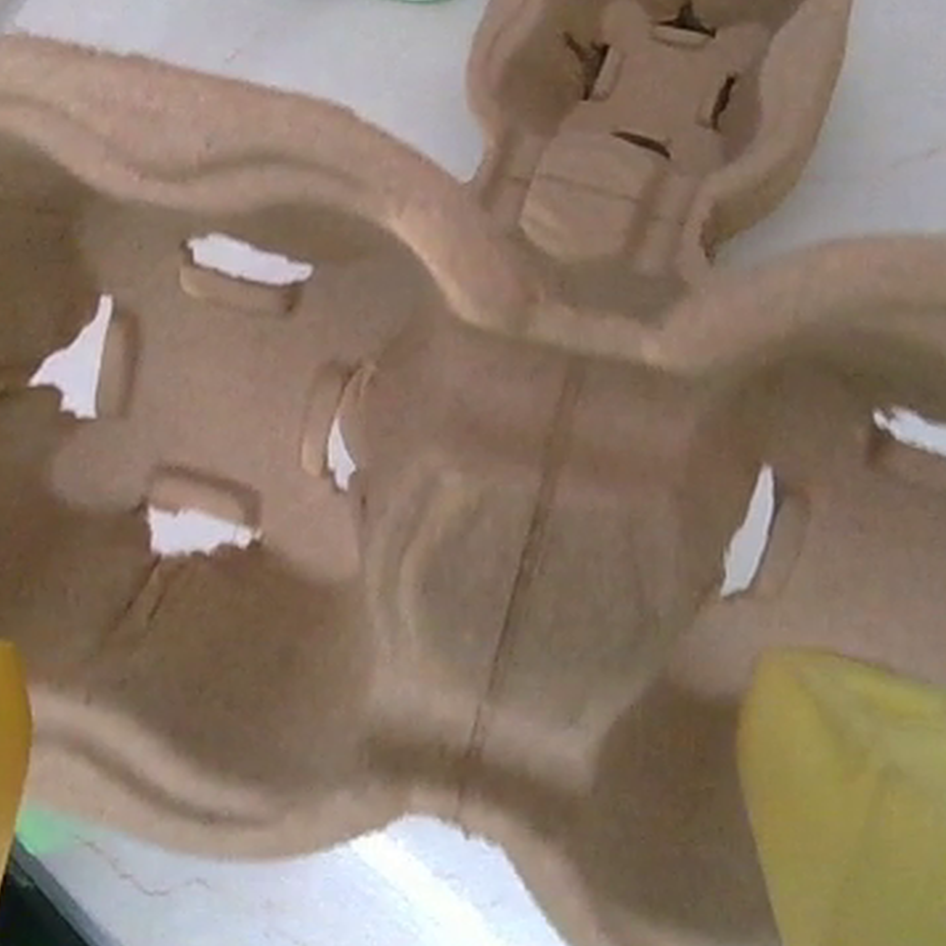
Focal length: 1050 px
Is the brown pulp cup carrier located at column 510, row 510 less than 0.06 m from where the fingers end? Yes
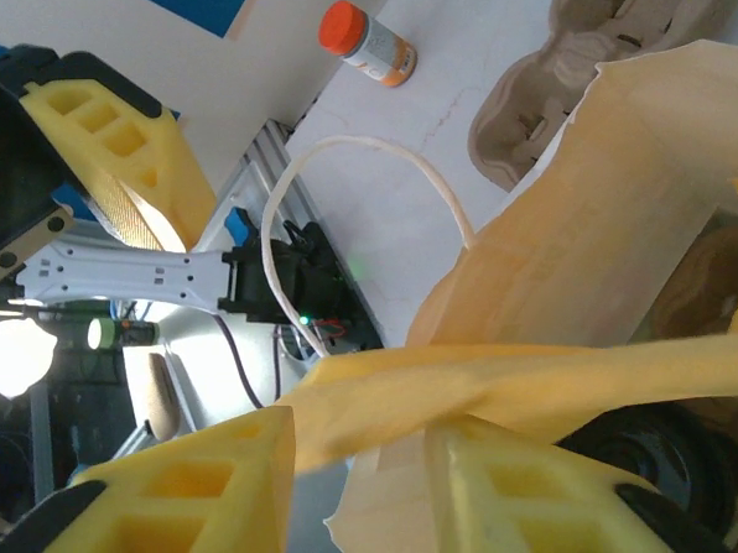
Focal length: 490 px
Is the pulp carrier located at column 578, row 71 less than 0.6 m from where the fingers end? Yes
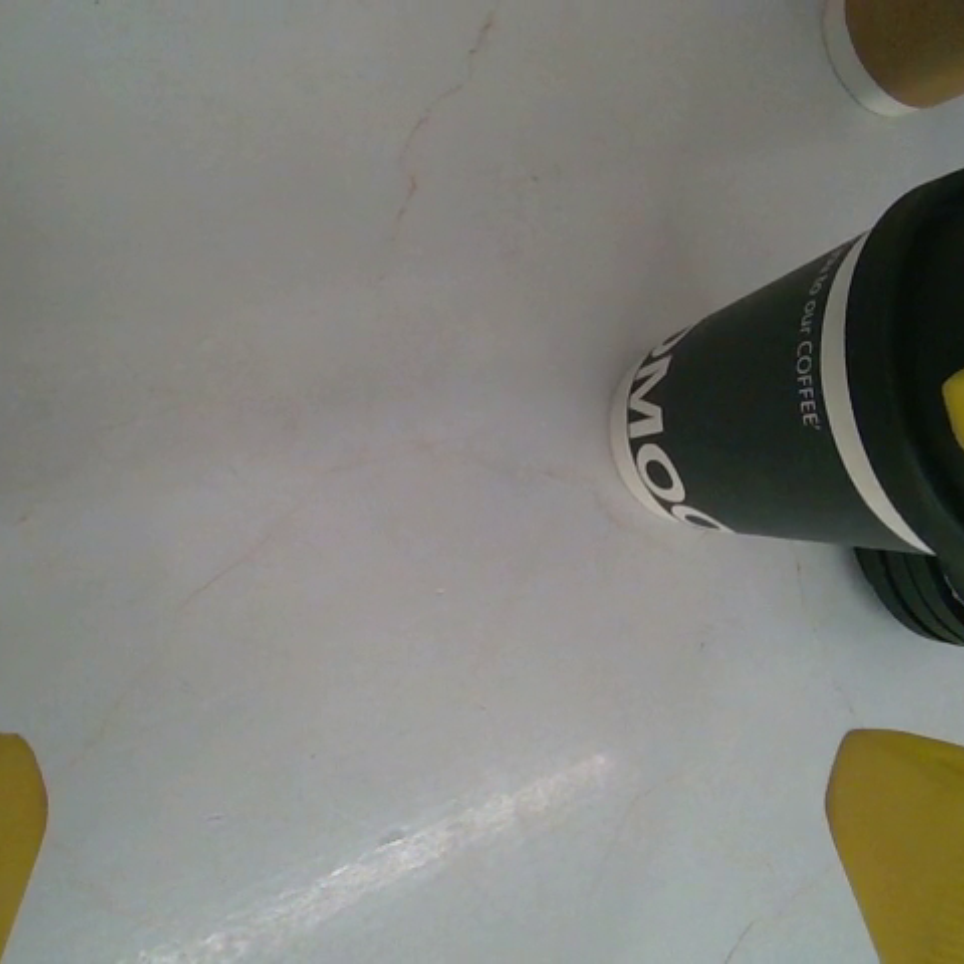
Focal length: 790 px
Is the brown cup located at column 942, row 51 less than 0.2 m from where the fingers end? No
